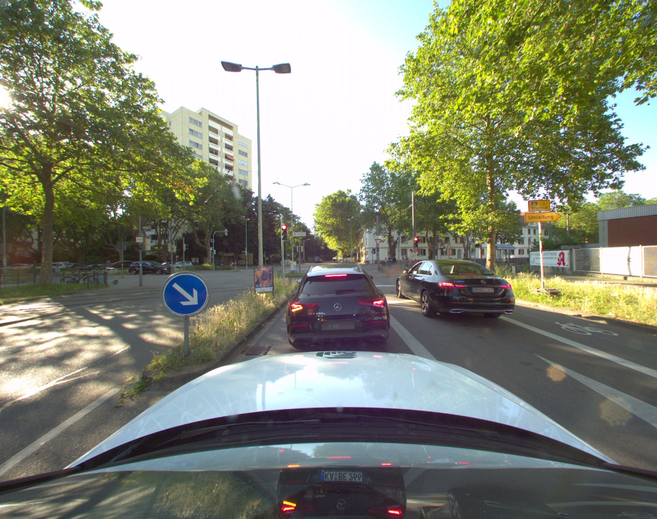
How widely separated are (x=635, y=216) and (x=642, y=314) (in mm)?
21468

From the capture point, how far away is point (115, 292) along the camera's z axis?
13416 millimetres

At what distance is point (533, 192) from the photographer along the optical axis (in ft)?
58.1

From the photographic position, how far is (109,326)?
20.3ft

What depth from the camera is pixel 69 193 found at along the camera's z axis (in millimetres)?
15428

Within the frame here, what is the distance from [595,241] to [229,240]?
57.1m

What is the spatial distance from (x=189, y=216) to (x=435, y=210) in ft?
117

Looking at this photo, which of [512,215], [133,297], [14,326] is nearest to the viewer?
[14,326]

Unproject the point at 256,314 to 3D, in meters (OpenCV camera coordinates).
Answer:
(-1.86, 1.35, 5.99)

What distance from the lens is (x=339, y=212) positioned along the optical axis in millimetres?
65801

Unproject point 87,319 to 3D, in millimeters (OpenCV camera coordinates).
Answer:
(-7057, 1743, 7047)

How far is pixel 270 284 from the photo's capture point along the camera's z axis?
28.1ft

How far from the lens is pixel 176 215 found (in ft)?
118

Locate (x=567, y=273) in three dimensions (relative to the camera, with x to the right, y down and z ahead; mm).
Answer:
(17144, 1101, 17997)

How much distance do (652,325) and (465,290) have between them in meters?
3.79

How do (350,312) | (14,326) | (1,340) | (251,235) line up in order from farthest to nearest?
(251,235) → (14,326) → (1,340) → (350,312)

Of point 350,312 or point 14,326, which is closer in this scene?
point 350,312

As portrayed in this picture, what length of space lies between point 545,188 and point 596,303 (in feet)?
41.3

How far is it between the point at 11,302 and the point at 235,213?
3671 centimetres

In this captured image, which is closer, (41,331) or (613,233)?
(41,331)

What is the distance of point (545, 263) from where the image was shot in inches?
816

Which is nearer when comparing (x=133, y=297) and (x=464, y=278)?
(x=464, y=278)

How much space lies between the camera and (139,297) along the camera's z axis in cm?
1128
